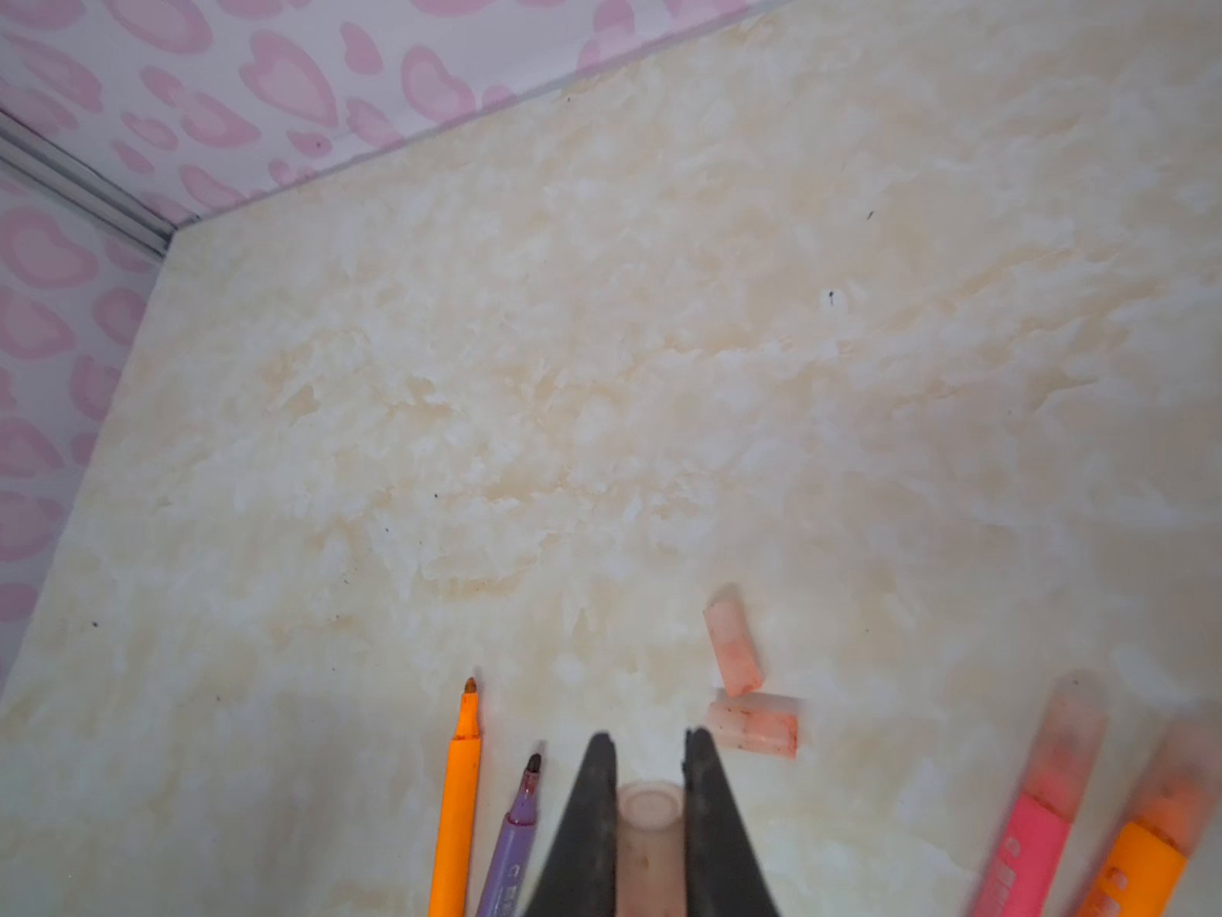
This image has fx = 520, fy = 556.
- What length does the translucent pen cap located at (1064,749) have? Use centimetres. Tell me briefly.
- It's about 5 centimetres long.
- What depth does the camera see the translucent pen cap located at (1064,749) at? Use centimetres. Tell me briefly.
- 18 centimetres from the camera.
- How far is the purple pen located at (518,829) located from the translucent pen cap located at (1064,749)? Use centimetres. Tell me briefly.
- It comes to 22 centimetres.
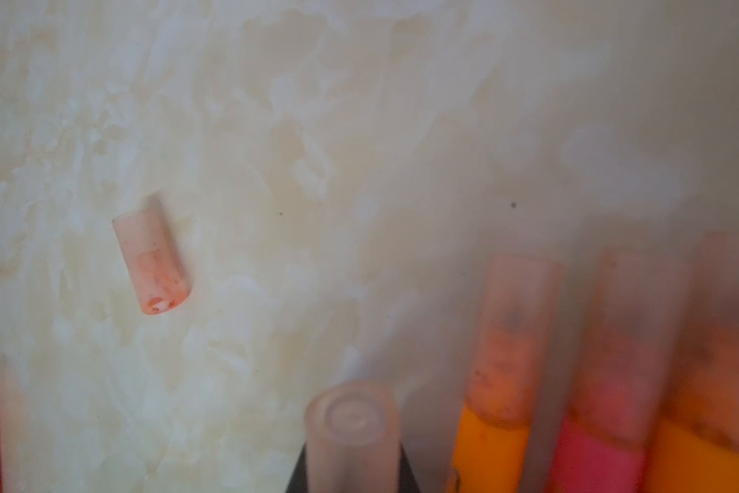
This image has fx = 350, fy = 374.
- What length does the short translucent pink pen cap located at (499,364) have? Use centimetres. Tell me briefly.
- It's about 4 centimetres long.
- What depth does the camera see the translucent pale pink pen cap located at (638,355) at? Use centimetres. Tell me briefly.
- 7 centimetres from the camera.
